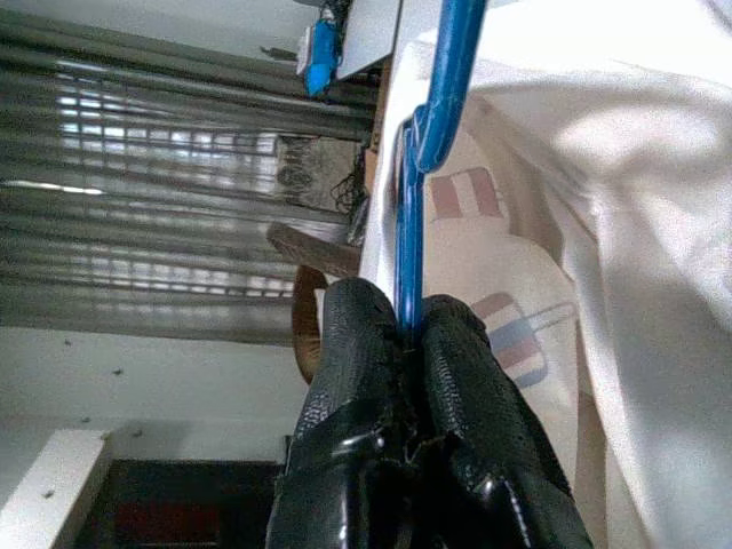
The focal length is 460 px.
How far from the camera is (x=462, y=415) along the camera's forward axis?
0.062 metres

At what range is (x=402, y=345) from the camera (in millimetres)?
79

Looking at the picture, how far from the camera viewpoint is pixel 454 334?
7.8 cm

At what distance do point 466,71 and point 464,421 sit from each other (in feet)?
0.164

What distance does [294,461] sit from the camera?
0.063 metres

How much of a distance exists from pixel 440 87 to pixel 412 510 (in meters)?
0.060

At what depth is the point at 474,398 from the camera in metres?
0.064

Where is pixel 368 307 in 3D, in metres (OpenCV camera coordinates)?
(0.001, 0.007, 0.085)

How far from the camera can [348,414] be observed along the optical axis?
0.198 ft

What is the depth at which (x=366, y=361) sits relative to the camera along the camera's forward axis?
6.9 centimetres

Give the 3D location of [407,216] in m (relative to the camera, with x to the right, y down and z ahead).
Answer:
(0.008, -0.011, 0.089)

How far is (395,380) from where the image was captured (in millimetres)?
67

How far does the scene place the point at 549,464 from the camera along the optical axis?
60 mm

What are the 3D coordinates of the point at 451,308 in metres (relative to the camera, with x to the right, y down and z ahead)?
(0.016, 0.007, 0.087)

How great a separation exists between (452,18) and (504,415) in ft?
0.182
